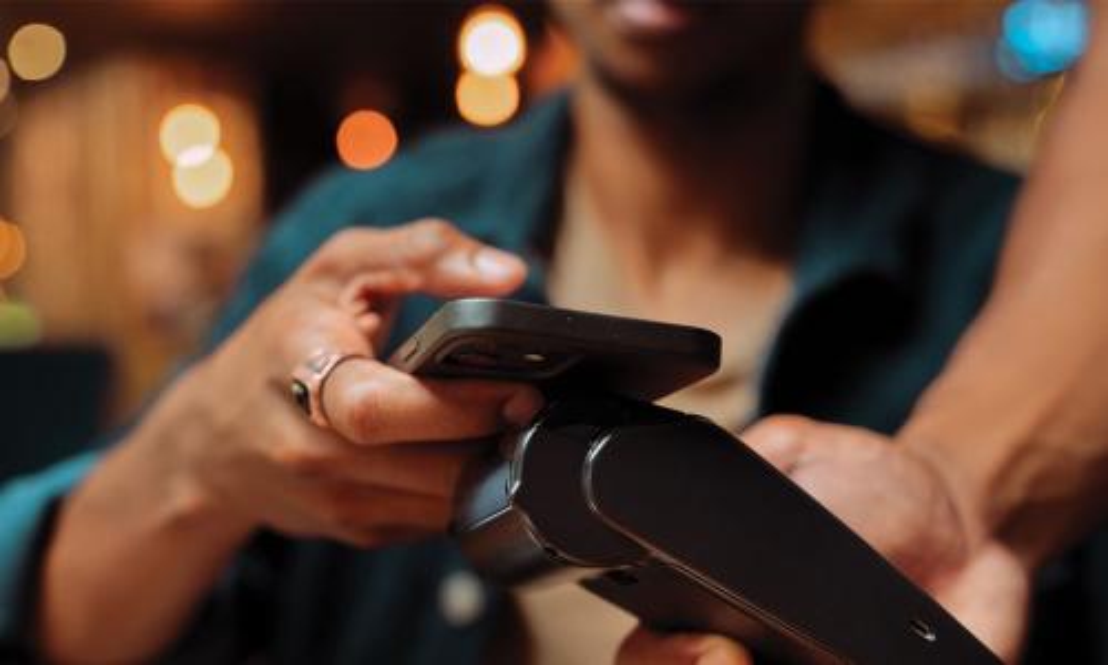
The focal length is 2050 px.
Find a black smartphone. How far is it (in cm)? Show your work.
Position in the image: (559, 349)
Edge pixels: (404, 342), (719, 360)
Span in the image = sqrt((719 - 404)**2 + (360 - 342)**2) = 316 px
True span ~ 8.3 cm
Distance from the camera = focal length * true span / span in the image = 2050 * 8.3 / 316 = 53.8 cm
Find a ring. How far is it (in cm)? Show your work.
Position in the image: (315, 382)
Edge pixels: (304, 413), (331, 351)
Span in the image = sqrt((331 - 304)**2 + (413 - 351)**2) = 68 px
True span ~ 2.2 cm
Distance from the camera = focal length * true span / span in the image = 2050 * 2.2 / 68 = 66.3 cm
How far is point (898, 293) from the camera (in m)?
0.927
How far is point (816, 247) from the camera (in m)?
0.937
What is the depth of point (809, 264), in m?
0.928
